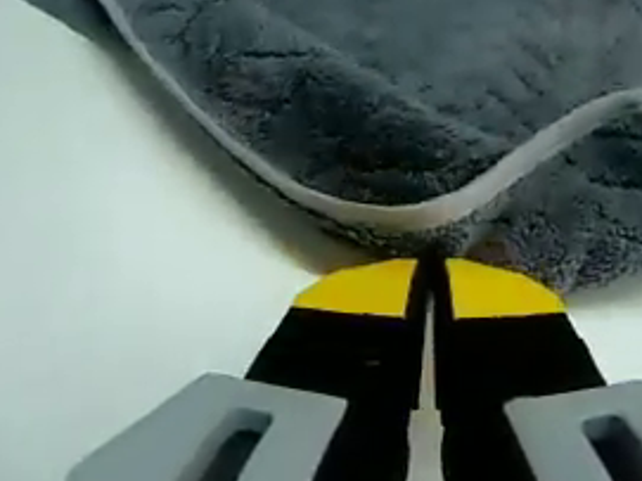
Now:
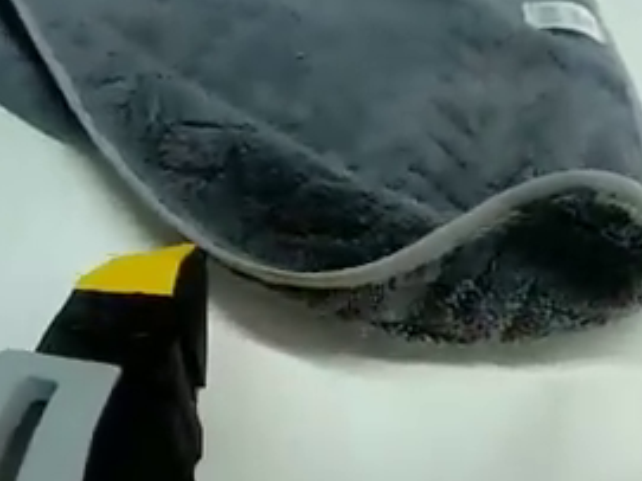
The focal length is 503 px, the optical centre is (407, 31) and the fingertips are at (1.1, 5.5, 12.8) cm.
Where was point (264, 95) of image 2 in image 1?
[335, 21]
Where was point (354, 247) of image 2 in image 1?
[429, 181]
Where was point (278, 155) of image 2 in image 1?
[347, 85]
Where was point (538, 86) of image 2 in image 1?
[617, 29]
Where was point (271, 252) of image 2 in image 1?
[339, 187]
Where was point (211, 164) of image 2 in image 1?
[276, 95]
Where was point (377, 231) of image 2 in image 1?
[456, 166]
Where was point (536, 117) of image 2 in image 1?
[614, 60]
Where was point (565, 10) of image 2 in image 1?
out of view
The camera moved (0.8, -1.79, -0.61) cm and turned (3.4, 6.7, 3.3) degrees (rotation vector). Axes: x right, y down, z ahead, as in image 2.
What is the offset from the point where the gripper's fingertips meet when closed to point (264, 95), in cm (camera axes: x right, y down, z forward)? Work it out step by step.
Match in image 1: (335, 21)
Lens distortion: too large to triangulate
Depth: about 20.4 cm
Right of the camera: about -6.0 cm
Down from the camera: about 2.7 cm
From the fingertips = (right, down, depth) - fingertips = (-6.0, 2.7, 20.4) - (1.1, 5.5, 12.8) = (-7.1, -2.8, 7.6) cm
If I closed now, would that point be between the fingertips? no
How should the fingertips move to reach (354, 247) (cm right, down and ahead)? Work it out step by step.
Match in image 1: (429, 181)
Lens distortion: too large to triangulate
Depth: about 13.8 cm
Right of the camera: about -1.6 cm
Down from the camera: about 6.4 cm
From the fingertips = (right, down, depth) - fingertips = (-1.6, 6.4, 13.8) - (1.1, 5.5, 12.8) = (-2.7, 0.9, 1.0) cm
If I closed now, would that point be between the fingertips? maybe
